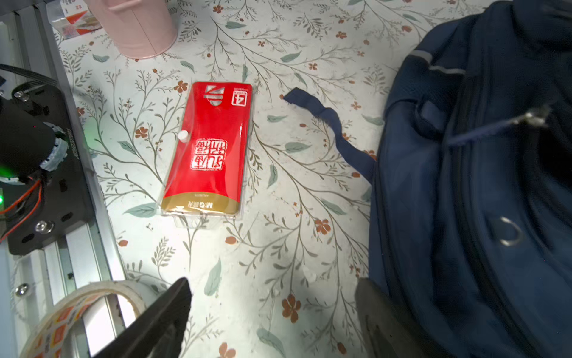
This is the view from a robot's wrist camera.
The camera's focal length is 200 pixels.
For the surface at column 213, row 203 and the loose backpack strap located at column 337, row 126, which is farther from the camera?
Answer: The loose backpack strap located at column 337, row 126.
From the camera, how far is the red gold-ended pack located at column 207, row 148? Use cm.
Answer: About 23.0 cm.
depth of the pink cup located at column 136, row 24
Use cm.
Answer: About 25.5 cm.
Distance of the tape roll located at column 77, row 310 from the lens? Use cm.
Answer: About 16.6 cm.
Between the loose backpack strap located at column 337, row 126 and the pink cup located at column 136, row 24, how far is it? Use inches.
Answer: About 11.1 in.
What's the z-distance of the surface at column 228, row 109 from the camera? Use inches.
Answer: About 9.8 in.
